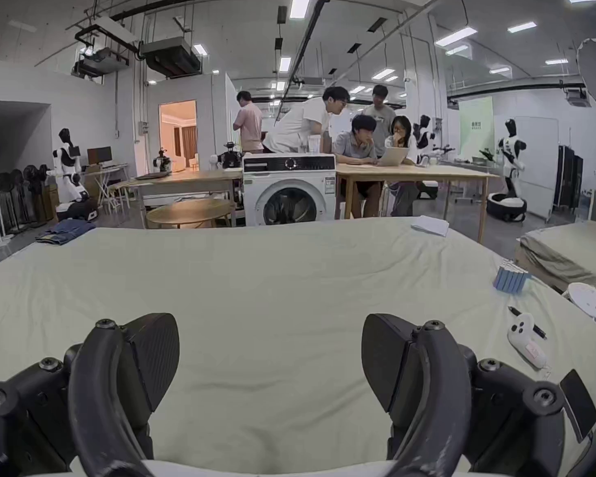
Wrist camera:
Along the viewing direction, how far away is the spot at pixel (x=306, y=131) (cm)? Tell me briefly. The depth of the spot at pixel (x=306, y=131) is 182.0 centimetres.
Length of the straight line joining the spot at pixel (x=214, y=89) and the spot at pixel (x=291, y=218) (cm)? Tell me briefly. Going straight from the spot at pixel (x=214, y=89) to the spot at pixel (x=291, y=218) covers 553.2 centimetres.
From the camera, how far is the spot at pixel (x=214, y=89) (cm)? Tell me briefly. In camera coordinates, the spot at pixel (x=214, y=89) has a depth of 496.2 centimetres.
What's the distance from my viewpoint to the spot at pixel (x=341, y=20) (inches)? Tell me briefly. From where the picture was taken, the spot at pixel (x=341, y=20) is about 194.1 inches away.
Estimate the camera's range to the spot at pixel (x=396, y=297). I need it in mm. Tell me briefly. Looking through the camera, the spot at pixel (x=396, y=297) is about 496 millimetres away.
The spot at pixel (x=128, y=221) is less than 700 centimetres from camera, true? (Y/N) Y.
